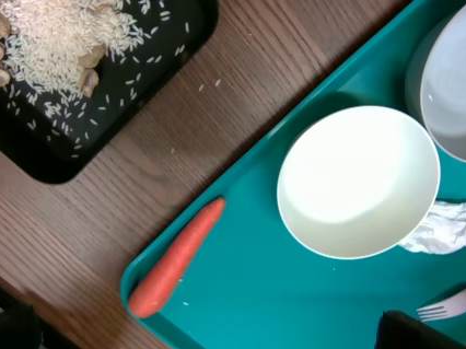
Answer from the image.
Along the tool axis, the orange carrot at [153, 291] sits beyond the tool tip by 176 millimeters.
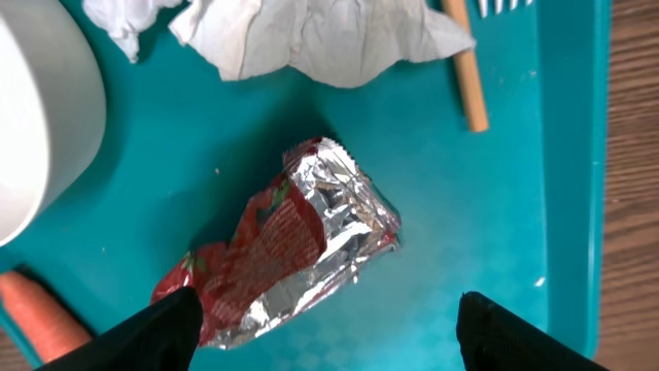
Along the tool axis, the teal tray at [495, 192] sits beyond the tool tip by 63 millimeters.
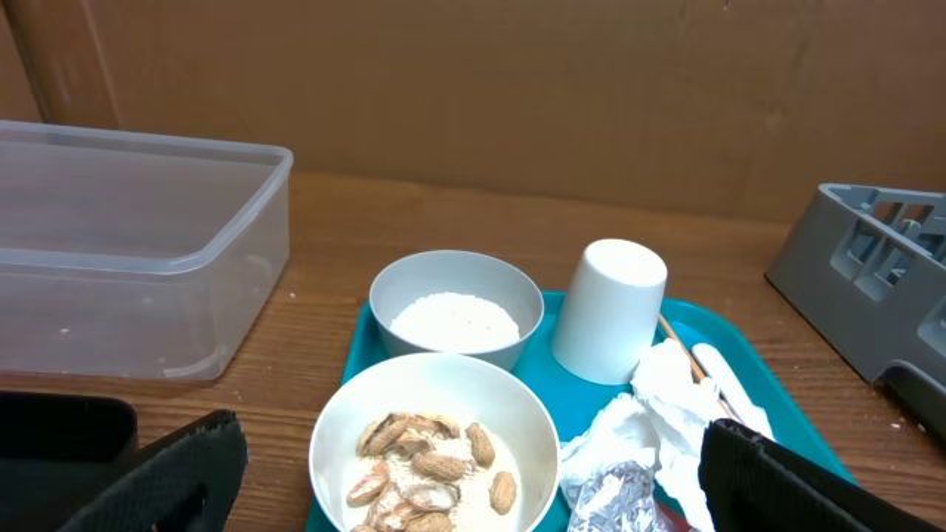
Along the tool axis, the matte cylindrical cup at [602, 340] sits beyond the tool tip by 199 millimeters.
